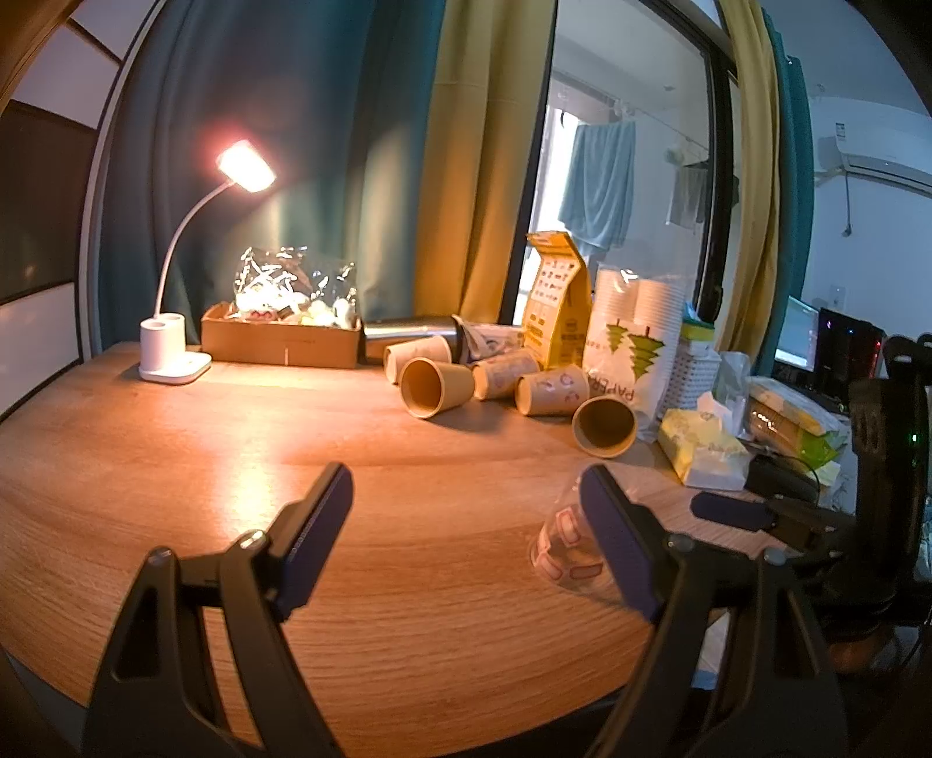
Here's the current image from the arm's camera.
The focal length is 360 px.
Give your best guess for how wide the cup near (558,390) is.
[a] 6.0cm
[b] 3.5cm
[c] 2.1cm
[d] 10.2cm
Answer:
a
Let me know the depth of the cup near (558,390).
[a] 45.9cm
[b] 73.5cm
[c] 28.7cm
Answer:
a
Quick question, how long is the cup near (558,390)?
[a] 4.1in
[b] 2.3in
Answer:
a
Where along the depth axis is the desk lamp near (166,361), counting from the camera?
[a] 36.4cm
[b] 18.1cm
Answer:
a
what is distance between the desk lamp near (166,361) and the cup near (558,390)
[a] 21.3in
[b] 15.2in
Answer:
a
